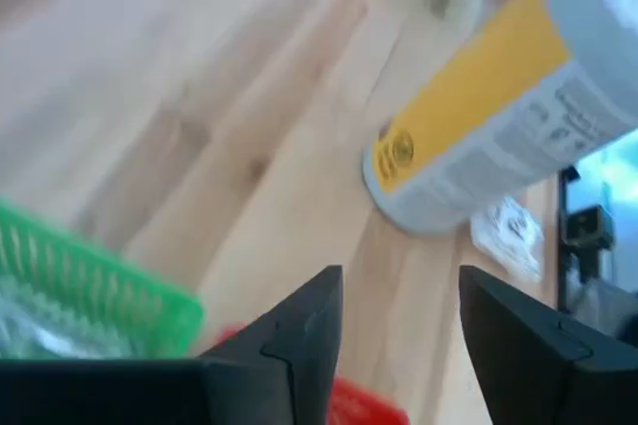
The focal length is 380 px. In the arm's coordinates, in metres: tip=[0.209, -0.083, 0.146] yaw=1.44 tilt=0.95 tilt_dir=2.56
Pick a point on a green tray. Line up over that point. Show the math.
Green tray: at (103, 291)
Spot straight below the gripper: (252, 352)
Gap right in the image ~ -0.082 m
Gap up in the image ~ 0.018 m
Image right, in the arm's axes = (cos(yaw), sin(yaw)) = (cos(1.44), sin(1.44)) = (0.130, 0.991)
Image up, in the arm's axes = (-sin(yaw), cos(yaw)) = (-0.991, 0.130)
Move = gap right * image right + gap up * image up = -0.082 * (0.130, 0.991) + 0.018 * (-0.991, 0.130) = (-0.028, -0.079) m
Goal = tip + move = (0.209, -0.083) + (-0.028, -0.079) = (0.181, -0.162) m
Length of the move = sqrt((-0.028)**2 + (-0.079)**2) = 0.084 m
Lined up before moving (within 0.02 m)? 0.084 >= 0.02, so no
